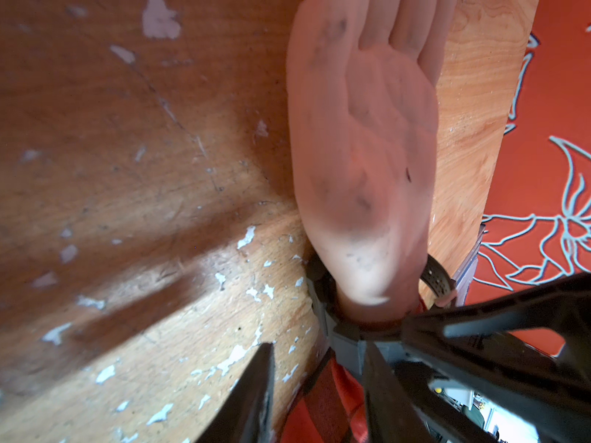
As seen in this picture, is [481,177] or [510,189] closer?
[481,177]

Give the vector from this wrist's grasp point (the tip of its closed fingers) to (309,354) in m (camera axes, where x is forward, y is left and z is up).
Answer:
(0.085, -0.002, -0.042)

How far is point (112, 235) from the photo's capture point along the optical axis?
8.1 centimetres

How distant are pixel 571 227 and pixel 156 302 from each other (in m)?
0.70

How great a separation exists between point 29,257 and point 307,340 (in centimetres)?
14.5

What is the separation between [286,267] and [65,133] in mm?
98

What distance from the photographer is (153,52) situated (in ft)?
0.24

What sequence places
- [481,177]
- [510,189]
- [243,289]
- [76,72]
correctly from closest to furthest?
[76,72]
[243,289]
[481,177]
[510,189]

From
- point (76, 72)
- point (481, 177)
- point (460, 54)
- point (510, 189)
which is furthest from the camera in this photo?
point (510, 189)

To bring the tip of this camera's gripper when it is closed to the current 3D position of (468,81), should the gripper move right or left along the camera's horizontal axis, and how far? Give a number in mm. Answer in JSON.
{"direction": "right", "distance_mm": 170}

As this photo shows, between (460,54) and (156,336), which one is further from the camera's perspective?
(460,54)

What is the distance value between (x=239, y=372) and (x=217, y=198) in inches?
3.63

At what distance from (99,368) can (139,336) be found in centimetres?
1.3

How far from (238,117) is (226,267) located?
59mm

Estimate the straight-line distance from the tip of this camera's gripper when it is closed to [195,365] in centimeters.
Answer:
5.8

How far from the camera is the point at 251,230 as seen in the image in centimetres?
11.5

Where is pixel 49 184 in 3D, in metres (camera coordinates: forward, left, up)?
(0.069, 0.063, 0.009)

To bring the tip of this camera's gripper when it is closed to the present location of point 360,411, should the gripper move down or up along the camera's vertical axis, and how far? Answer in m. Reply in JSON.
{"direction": "down", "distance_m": 0.054}

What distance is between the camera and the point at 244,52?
8.9 cm

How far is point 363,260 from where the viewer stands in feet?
0.34

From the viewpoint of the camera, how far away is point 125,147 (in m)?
0.08

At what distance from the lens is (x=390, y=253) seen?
0.11 meters

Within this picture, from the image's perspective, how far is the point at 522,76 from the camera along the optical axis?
431 mm

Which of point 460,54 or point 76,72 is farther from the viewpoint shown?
point 460,54

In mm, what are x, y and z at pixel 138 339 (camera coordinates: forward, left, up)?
(97, 56, -40)

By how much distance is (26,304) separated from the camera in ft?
0.24

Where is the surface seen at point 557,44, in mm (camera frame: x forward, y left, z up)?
(383, -455, 288)
